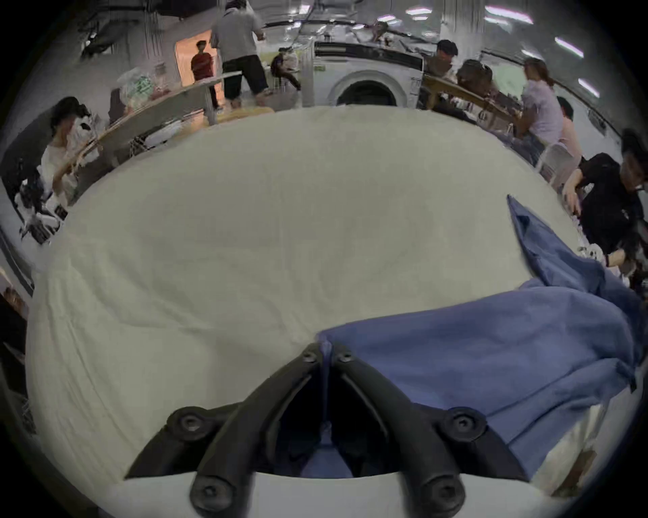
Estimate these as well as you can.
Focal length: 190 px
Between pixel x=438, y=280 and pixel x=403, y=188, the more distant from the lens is pixel x=403, y=188.
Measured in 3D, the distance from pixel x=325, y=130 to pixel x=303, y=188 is 9.2 inches.
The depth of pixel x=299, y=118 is 16.8 inches.
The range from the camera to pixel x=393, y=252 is 7.0 inches.
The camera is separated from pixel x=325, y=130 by 14.0 inches.
